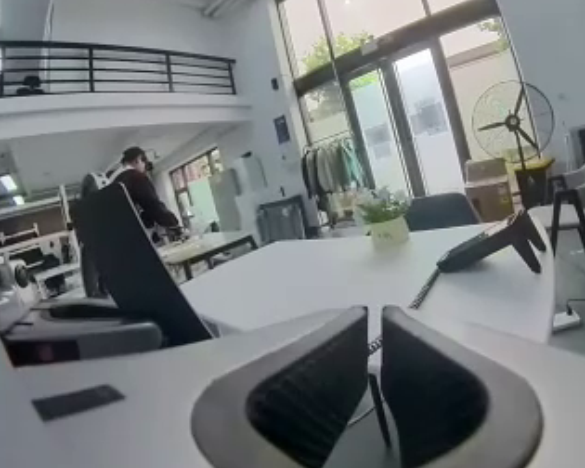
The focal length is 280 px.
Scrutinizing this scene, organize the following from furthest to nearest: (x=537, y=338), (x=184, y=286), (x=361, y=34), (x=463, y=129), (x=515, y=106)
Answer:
1. (x=361, y=34)
2. (x=463, y=129)
3. (x=515, y=106)
4. (x=184, y=286)
5. (x=537, y=338)

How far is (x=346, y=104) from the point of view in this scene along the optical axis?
3973mm

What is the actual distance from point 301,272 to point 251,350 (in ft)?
2.67

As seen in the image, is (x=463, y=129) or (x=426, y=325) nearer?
(x=426, y=325)

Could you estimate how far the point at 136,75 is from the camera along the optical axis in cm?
398.3

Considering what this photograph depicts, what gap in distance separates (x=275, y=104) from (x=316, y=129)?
840mm

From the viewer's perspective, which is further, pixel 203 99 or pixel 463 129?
pixel 203 99

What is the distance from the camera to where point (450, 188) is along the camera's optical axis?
11.062 ft

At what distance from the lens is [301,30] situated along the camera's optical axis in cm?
412.9

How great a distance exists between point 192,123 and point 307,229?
8.770 feet

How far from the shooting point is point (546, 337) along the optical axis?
0.25 meters

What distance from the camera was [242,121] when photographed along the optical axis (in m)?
5.12

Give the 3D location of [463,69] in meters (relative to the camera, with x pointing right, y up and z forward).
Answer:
(2.106, 2.083, 2.716)

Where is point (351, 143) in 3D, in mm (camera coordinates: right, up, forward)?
(853, 1341, 3994)

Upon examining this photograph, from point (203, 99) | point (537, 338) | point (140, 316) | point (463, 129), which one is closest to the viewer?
point (140, 316)

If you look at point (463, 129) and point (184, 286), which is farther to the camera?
point (463, 129)

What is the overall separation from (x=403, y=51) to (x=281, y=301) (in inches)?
153.82

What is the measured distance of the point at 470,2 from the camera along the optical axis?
7.428ft

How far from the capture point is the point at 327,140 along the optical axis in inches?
172.40

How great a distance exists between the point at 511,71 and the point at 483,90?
0.43 meters

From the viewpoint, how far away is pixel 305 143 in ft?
15.04

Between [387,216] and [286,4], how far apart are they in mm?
5288

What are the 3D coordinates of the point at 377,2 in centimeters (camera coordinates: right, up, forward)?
(106.5, 336.9, 311.5)
